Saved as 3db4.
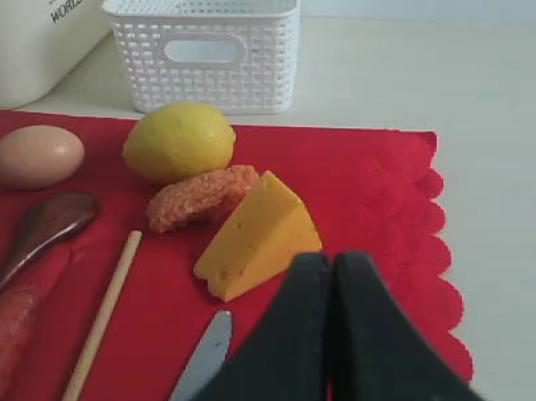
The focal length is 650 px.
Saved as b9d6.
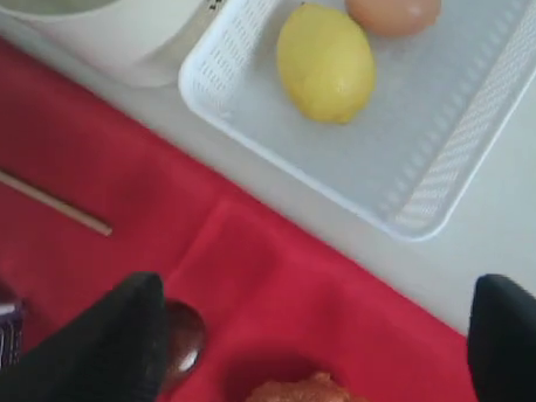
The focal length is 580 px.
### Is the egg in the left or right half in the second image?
Right

